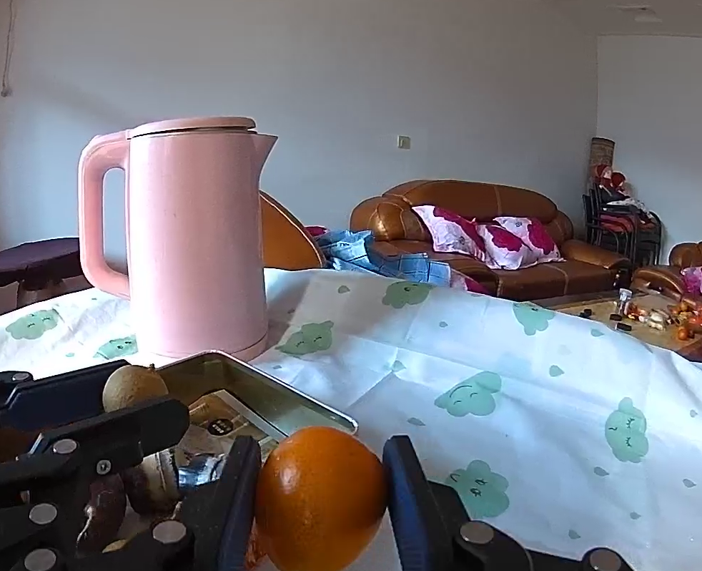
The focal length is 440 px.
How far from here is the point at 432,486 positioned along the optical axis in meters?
0.091

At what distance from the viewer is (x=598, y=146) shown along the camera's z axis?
3.998 meters

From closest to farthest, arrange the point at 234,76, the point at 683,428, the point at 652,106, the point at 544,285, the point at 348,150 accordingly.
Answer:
the point at 683,428, the point at 234,76, the point at 544,285, the point at 348,150, the point at 652,106

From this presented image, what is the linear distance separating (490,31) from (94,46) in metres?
2.911

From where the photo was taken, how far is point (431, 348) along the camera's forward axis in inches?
16.01

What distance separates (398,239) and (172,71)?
163.7 centimetres

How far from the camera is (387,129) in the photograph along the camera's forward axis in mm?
2867

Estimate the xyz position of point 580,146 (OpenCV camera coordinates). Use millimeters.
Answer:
(2362, -1476, 3922)

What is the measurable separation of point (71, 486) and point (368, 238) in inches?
58.30

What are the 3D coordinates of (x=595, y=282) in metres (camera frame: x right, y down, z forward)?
(1.753, -0.060, 2.808)

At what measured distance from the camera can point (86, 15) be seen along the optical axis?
5.815 ft

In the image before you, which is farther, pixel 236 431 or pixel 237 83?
pixel 237 83

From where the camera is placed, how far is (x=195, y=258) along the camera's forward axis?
363 millimetres

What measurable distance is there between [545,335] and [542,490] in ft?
0.557

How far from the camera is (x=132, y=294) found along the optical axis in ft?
1.295

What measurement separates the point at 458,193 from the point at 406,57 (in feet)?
3.420

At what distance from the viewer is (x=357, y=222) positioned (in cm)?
278.5

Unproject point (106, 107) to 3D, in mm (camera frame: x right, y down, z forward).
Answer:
(-1303, -1015, 1993)

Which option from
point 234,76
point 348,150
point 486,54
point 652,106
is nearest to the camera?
point 234,76

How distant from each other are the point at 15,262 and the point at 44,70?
1.120m

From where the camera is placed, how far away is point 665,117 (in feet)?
10.724

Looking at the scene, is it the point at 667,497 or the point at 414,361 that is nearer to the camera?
the point at 667,497

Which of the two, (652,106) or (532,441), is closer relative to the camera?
(532,441)
